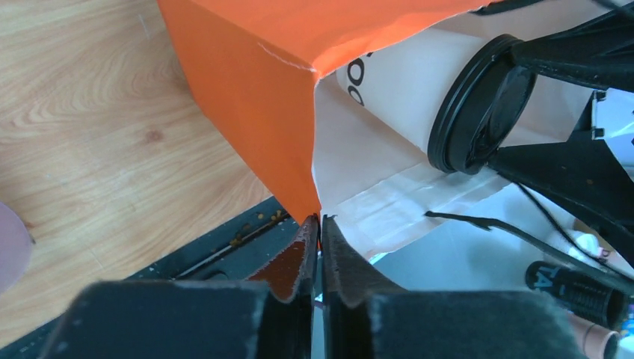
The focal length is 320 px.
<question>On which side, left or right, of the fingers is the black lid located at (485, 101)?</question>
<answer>right</answer>
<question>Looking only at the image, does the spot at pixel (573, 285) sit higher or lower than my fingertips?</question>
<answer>lower</answer>
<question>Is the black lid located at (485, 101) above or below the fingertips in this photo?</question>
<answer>above</answer>
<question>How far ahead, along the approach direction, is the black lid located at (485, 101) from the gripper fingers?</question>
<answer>64 millimetres</answer>
